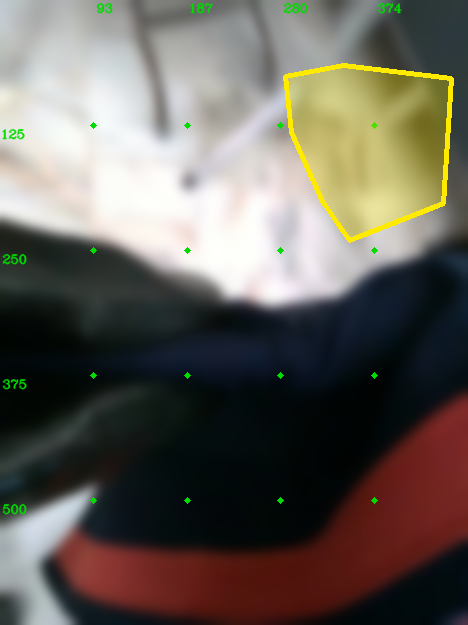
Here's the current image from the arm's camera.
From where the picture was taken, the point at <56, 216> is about 79.2 centimeters away.
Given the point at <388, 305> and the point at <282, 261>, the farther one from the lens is the point at <282, 261>.
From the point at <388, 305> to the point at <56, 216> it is 84.2 centimeters.
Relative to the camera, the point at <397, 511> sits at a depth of 6.2 centimeters.
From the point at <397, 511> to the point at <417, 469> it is 0.8 centimeters.
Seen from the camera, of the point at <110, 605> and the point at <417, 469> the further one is the point at <110, 605>.
